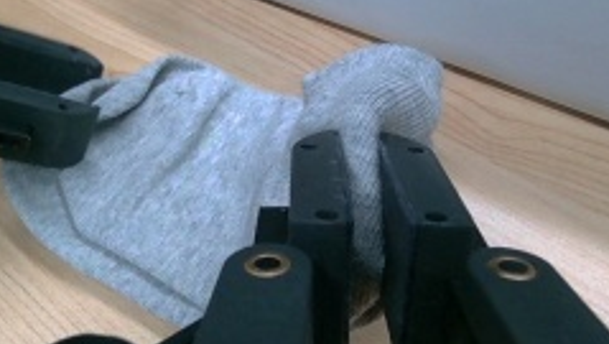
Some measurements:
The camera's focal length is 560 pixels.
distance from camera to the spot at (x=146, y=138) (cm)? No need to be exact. I'd say 19 centimetres.
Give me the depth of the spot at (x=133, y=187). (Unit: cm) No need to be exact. It's 18 centimetres away.
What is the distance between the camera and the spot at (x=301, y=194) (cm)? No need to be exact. Maybe 8 centimetres.
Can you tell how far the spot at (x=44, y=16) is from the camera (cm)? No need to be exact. Somewhere near 26 centimetres.
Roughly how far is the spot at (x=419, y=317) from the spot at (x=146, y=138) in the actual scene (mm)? 140 millimetres
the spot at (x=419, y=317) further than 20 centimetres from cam nope
